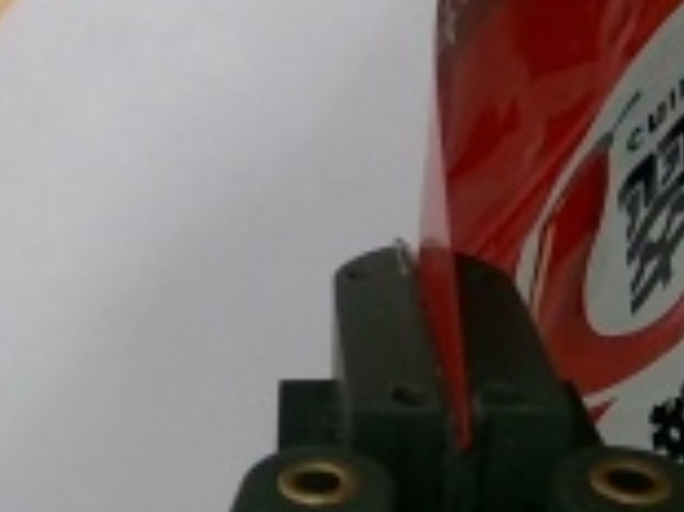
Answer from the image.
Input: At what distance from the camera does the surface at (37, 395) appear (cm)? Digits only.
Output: 33.0
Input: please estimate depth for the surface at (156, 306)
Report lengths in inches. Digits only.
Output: 13.3
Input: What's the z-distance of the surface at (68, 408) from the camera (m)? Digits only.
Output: 0.325
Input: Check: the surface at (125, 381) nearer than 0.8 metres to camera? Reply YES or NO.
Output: YES
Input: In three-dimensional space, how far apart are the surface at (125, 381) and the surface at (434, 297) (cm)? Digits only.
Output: 24.3
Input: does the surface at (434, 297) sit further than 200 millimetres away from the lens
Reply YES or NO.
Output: NO
